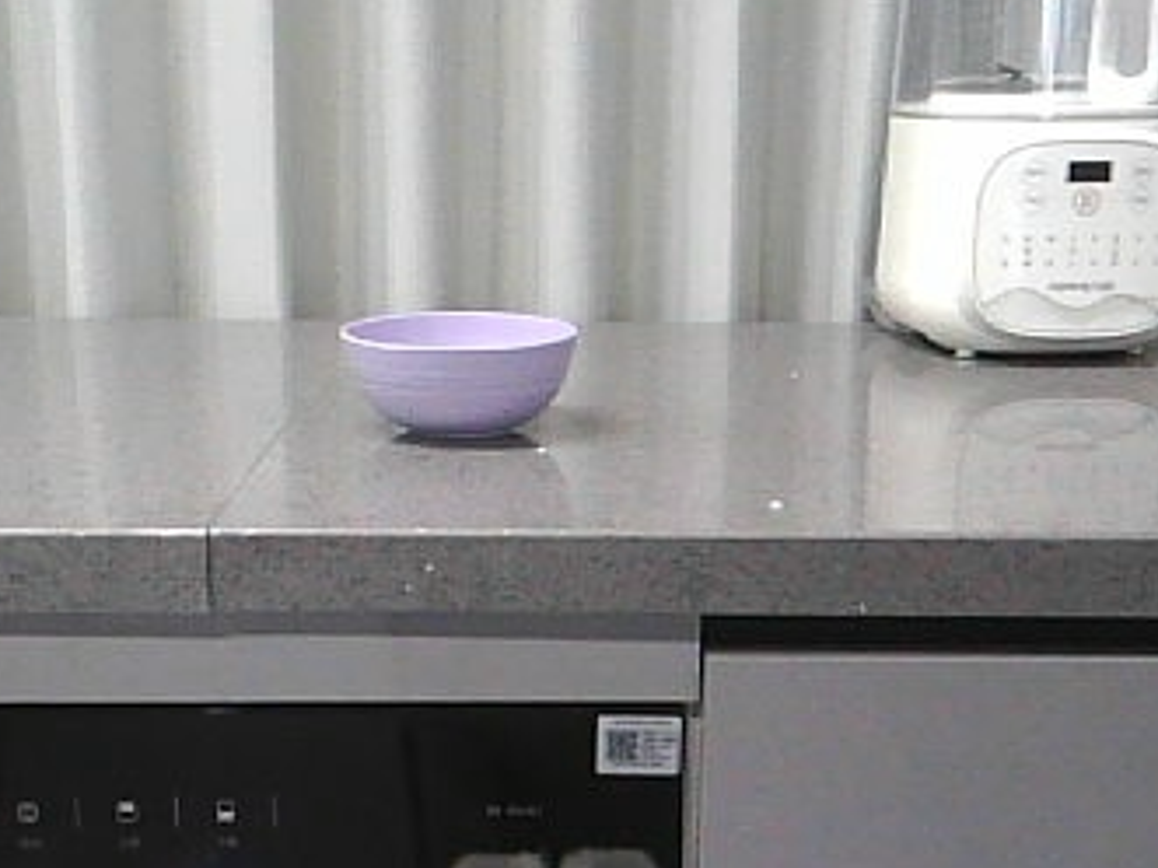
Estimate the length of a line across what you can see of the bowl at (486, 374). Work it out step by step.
Real size ≈ 11.1 cm
Edge pixels: (358, 374), (565, 374)
Apparent size = 565 − 358 = 207 px
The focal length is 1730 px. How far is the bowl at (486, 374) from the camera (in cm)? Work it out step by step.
Distance = focal length × real size / apparent size = 1730 × 11.1 / 207 = 92.8 cm
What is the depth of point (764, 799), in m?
0.82
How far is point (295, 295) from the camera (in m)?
1.39
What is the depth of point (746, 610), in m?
0.78
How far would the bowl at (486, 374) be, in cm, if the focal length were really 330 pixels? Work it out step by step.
Distance = focal length × real size / apparent size = 330 × 11.1 / 207 = 17.7 cm
